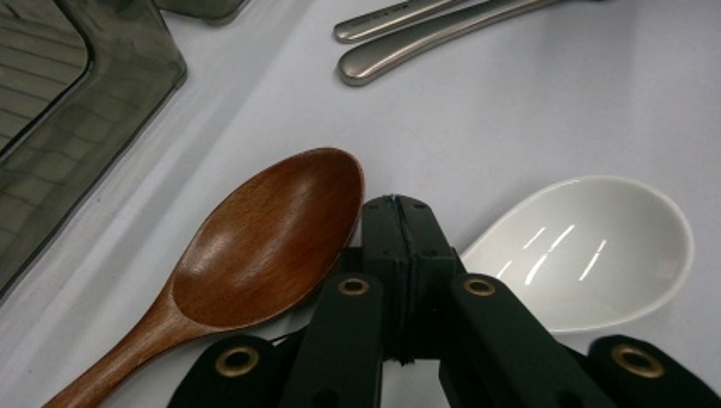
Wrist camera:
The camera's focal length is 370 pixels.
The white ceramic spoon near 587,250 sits 10.7 centimeters from the camera.
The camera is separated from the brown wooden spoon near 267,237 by 10.8 centimeters.
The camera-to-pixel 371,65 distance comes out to 15.4 centimeters.
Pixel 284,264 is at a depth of 10.5 centimeters.
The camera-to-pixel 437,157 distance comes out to 13.7 centimeters.
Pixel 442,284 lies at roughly 7.4 centimeters from the camera.
